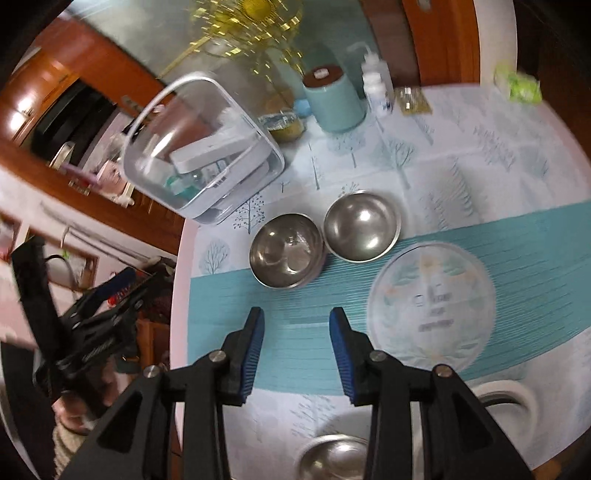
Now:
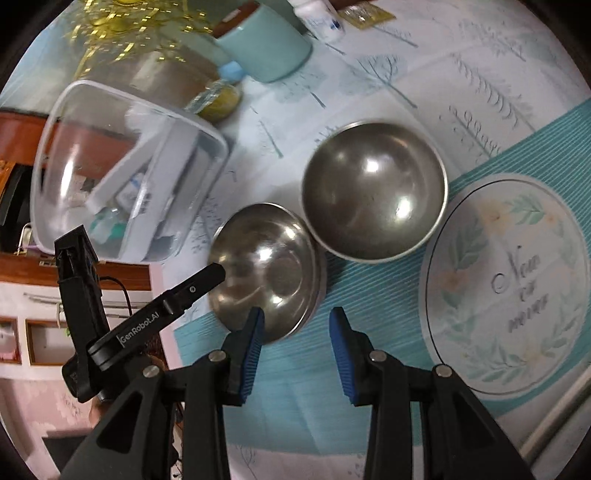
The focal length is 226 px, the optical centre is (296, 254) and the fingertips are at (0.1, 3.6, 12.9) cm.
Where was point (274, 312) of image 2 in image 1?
[285, 275]
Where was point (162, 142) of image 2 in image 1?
[249, 148]
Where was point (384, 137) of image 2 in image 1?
[377, 203]
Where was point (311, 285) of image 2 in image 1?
[313, 267]
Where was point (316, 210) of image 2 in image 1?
[329, 228]
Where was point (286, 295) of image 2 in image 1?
[295, 270]
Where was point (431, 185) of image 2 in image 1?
[390, 235]
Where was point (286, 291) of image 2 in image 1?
[296, 268]
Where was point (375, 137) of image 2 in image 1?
[372, 202]
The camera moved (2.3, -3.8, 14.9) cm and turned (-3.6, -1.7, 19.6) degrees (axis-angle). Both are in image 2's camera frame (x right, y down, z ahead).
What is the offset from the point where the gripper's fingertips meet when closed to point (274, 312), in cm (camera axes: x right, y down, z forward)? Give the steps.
Match in image 1: (285, 275)
Lens distortion: small
With the camera's turn undone = (285, 275) rotated by (3.6, 1.7, -19.6) degrees = (297, 262)
Parallax in y = 262 - 312 = -50 px
Pixels from centre = 262 - 254 = 8 px
Depth = (focal length * move down - pixels from centre * move ahead) / parallax = (226 * (-3.8) - 8 * 14.9) / (-50) = (-858.8 - 119.2) / (-50) = -978 / (-50) = 19.6 cm
Right of the camera = (x - centre x) * depth / focal length = (274 - 296) * 19.6 / 226 = -1.9 cm
Down from the camera = (y - centre y) * depth / focal length = (312 - 254) * 19.6 / 226 = 5.0 cm
Offset = (right, down, depth) - fingertips = (-1.9, 5.0, 19.6) - (0.1, 3.6, 12.9) = (-2.0, 1.4, 6.7) cm
Is that point where the fingertips would close? no
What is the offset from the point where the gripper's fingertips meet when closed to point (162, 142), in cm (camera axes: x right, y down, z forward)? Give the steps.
Match in image 1: (249, 148)
Lens distortion: too large to triangulate
Depth ~ 21.9 cm
Right of the camera ~ -16.7 cm
Down from the camera ~ -13.9 cm
Offset = (right, down, depth) - fingertips = (-16.7, -13.9, 21.9) - (0.1, 3.6, 12.9) = (-16.8, -17.5, 9.0) cm
Is that point where the fingertips would close? no
